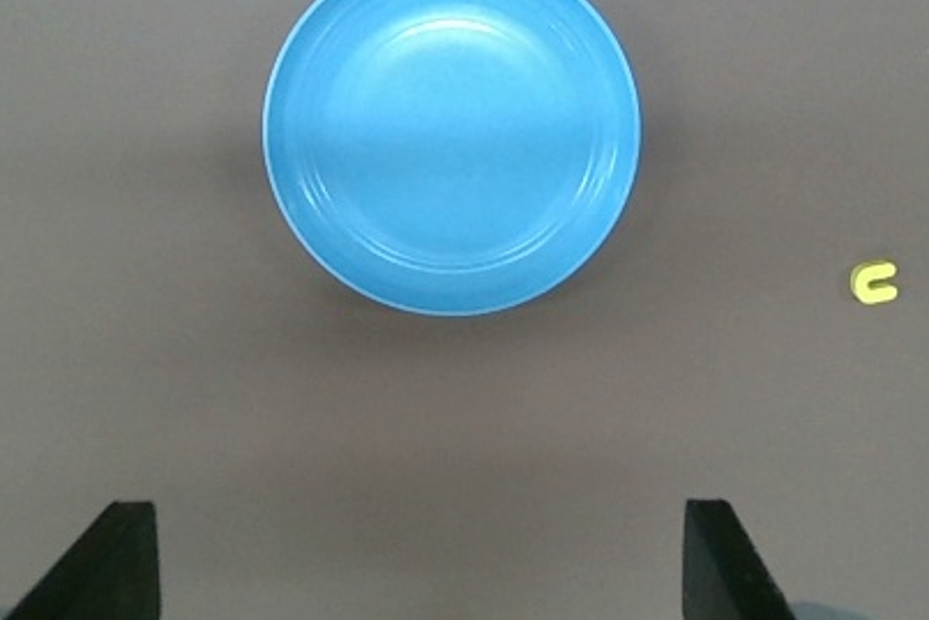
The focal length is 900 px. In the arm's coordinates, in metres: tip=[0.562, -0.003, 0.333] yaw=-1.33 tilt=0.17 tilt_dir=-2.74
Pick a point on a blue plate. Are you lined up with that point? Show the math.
Blue plate: pixel (455, 125)
Where the gripper would land: (442, 142)
Error right in the image ≈ 0.007 m
Error up in the image ≈ 0.009 m
Image right, in the arm's axes = (cos(yaw), sin(yaw)) = (cos(-1.33), sin(-1.33)) = (0.238, -0.971)
Image up, in the arm's axes = (-sin(yaw), cos(yaw)) = (0.971, 0.238)
Move = error right × image right + error up × image up = 0.007 × (0.238, -0.971) + 0.009 × (0.971, 0.238) = (0.010, -0.005) m
New position = tip + move = (0.562, -0.003) + (0.010, -0.005) = (0.572, -0.008) m
Distance to move = √(0.010² + (-0.005)²) = 0.011 m
Lined up (within 0.02 m)? 0.011 < 0.02, so yes
